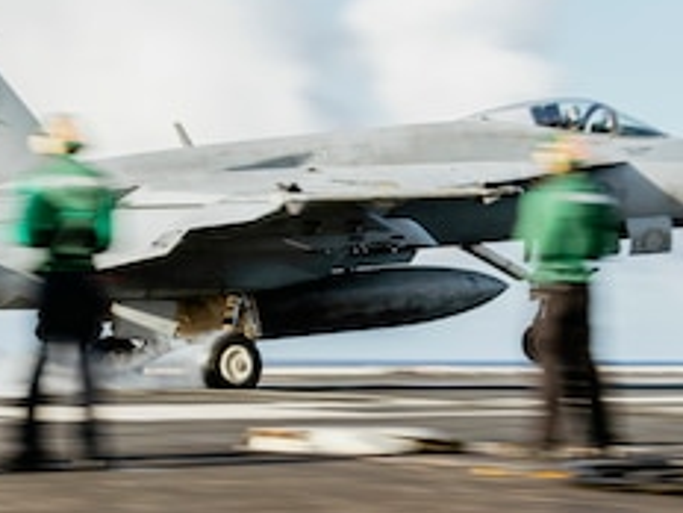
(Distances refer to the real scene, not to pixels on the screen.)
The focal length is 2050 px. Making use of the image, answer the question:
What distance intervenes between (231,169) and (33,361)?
52.7 feet

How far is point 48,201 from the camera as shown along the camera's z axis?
12129 mm

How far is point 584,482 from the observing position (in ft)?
36.6

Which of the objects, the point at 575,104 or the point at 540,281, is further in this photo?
the point at 575,104

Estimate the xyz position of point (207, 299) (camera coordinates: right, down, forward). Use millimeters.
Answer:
(-1814, 579, 27706)

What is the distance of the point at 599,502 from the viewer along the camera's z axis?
33.2ft

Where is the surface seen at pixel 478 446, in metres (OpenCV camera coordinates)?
(0.91, 1.27, 13.83)

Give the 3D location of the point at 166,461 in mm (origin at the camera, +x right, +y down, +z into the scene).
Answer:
(-1092, 1278, 12735)

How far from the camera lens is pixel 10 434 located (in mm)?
15544

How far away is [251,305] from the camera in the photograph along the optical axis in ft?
90.6

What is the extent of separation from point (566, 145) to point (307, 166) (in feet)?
48.7

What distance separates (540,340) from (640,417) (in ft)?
23.7

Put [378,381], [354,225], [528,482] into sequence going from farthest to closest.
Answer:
[378,381], [354,225], [528,482]

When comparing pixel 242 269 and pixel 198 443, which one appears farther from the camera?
pixel 242 269

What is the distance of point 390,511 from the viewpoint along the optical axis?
940cm

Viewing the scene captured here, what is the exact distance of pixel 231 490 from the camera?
10403 mm

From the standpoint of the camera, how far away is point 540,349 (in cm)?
1339

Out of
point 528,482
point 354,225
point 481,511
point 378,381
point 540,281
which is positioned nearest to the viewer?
point 481,511

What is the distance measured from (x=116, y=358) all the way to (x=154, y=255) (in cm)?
295

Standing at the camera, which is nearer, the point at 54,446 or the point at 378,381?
the point at 54,446

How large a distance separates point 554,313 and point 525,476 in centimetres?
195

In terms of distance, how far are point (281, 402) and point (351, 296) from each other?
5439 mm

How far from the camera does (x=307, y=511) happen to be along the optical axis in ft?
30.7
